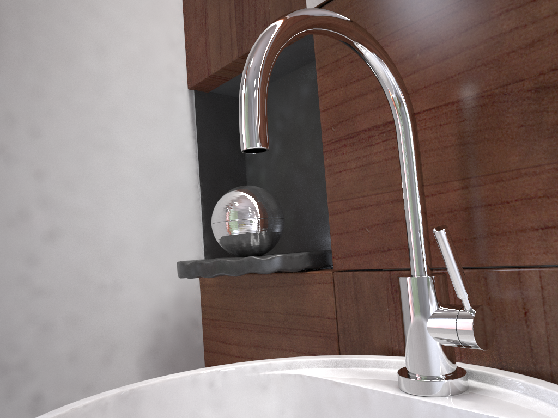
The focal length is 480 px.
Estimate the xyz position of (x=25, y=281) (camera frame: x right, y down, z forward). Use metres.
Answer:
(-0.34, 0.10, 0.65)

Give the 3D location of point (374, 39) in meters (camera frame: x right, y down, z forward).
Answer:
(0.08, -0.14, 0.40)

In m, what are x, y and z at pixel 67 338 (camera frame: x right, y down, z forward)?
(-0.29, 0.18, 0.67)

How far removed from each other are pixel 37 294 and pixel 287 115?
1.52ft

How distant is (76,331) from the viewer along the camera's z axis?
2.22ft

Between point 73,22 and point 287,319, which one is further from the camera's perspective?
point 73,22

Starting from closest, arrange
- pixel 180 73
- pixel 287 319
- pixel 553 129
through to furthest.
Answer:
pixel 553 129, pixel 287 319, pixel 180 73

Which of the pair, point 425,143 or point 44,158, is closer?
point 425,143

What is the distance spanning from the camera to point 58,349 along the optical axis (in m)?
0.66

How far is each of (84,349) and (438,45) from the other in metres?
0.60

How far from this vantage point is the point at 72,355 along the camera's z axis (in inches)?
26.4

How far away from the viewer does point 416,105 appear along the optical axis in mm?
480

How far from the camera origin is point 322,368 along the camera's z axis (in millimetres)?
498

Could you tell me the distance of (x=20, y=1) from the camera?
2.24ft

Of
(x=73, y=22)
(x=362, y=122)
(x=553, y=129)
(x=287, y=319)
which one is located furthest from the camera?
(x=73, y=22)

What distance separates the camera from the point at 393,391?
0.41m

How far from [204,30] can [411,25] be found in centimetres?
42

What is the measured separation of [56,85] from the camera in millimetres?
700

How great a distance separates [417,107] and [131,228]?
471mm

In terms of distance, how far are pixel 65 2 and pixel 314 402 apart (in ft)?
2.16

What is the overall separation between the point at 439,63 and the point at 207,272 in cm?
35

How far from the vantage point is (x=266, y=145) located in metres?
0.32

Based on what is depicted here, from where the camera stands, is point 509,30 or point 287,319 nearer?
point 509,30
